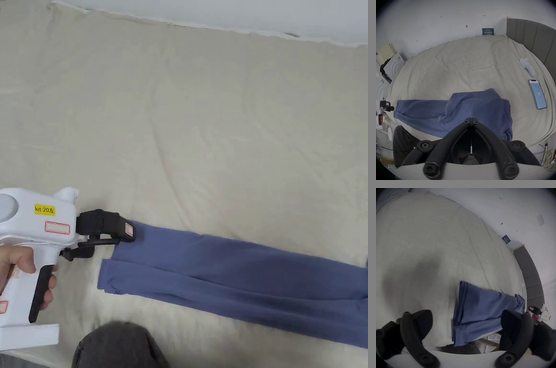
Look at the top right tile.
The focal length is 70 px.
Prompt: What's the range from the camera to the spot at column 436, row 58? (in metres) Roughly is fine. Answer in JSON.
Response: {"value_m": 0.50}

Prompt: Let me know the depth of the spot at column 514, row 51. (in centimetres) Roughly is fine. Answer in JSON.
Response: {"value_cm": 34}

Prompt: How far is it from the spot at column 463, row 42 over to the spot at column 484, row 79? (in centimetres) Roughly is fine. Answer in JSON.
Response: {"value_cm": 61}

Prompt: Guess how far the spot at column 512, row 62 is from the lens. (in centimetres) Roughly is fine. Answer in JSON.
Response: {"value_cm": 29}

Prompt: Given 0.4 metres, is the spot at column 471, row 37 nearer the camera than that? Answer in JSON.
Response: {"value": false}

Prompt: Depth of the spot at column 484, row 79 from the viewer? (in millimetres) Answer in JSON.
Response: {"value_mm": 276}

